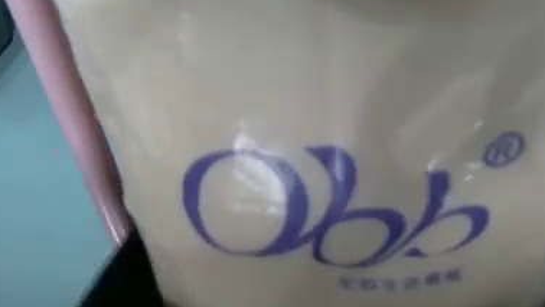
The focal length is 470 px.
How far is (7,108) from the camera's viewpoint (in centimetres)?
91.0

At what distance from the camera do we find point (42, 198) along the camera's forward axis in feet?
3.37

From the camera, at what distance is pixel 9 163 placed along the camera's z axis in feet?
3.24

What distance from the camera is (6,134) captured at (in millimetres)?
945

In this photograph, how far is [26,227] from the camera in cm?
108.0

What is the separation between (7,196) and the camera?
3.424 ft
